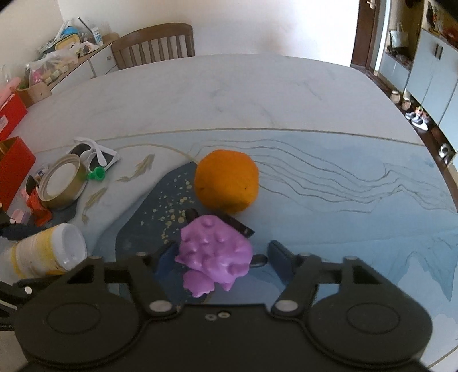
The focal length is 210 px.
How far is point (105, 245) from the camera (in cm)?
17.9
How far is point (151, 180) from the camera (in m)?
0.220
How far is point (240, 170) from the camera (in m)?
0.153
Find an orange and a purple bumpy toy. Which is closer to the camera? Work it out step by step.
Orange: pixel (226, 180), depth: about 15.1 cm
Purple bumpy toy: pixel (217, 253), depth: about 11.5 cm
Compare the depths: 11.5 < 15.1
Closer to the camera: purple bumpy toy
